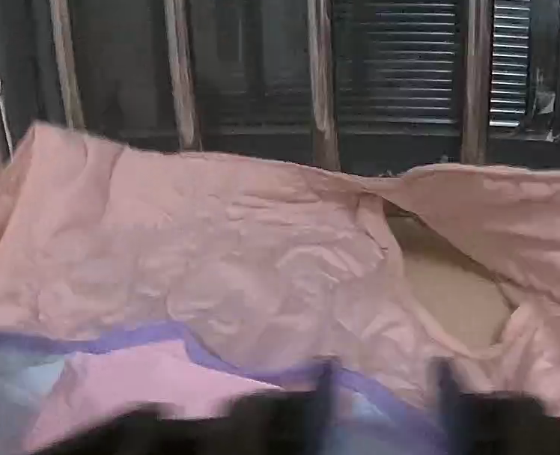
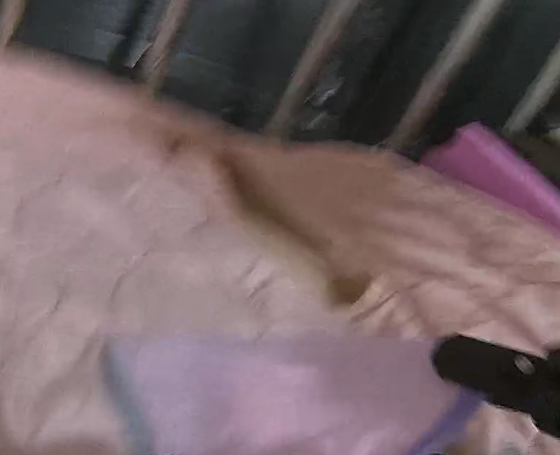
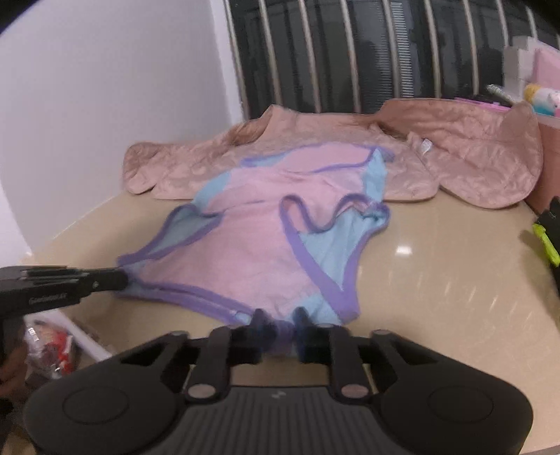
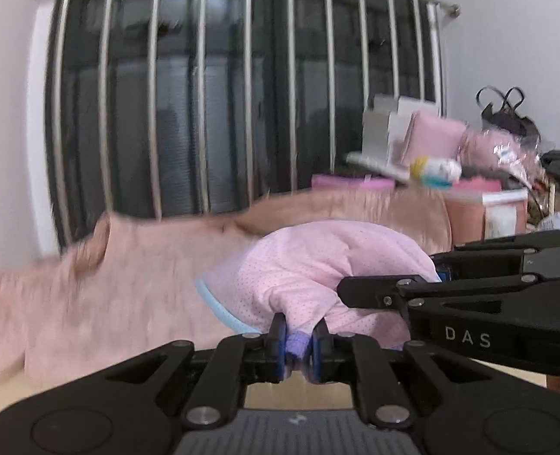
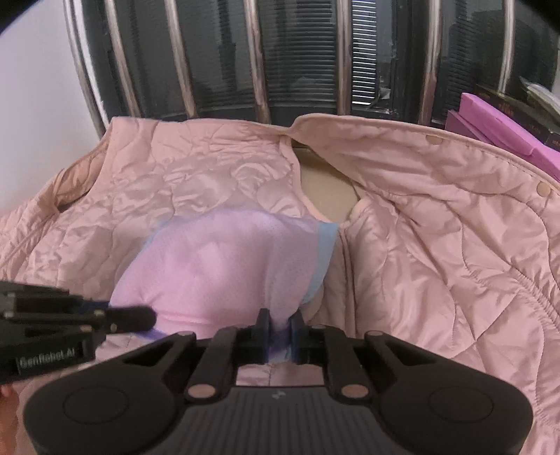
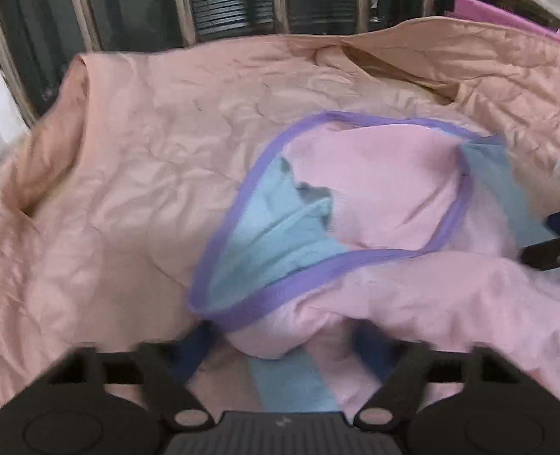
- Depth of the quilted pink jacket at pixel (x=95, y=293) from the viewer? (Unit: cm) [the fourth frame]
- From the lens, the quilted pink jacket at pixel (x=95, y=293) is about 49.7 cm away.
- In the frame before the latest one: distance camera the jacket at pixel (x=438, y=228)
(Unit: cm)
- The camera sees the jacket at pixel (x=438, y=228) at a depth of 21.0 cm.
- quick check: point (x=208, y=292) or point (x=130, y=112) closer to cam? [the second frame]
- For point (x=208, y=292) versus point (x=130, y=112), closer to the camera is point (x=208, y=292).
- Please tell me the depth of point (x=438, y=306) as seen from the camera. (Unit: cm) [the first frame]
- In camera coordinates, point (x=438, y=306) has a depth of 34.0 cm.
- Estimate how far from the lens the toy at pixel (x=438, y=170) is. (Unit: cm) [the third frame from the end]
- The toy at pixel (x=438, y=170) is at a depth of 60.4 cm.
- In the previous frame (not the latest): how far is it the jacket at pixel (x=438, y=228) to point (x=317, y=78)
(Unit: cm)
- The segment joining the jacket at pixel (x=438, y=228) and point (x=317, y=78) has a length of 30.4 cm.
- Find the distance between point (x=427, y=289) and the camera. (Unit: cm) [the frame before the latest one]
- In camera coordinates, point (x=427, y=289) has a depth of 19.0 cm.
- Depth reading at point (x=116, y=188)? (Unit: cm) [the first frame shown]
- The range from the camera to point (x=116, y=188) is 49.8 cm.
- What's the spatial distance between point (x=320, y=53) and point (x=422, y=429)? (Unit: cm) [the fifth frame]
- A straight line from point (x=320, y=53) to point (x=422, y=429) would be 44.3 cm long.
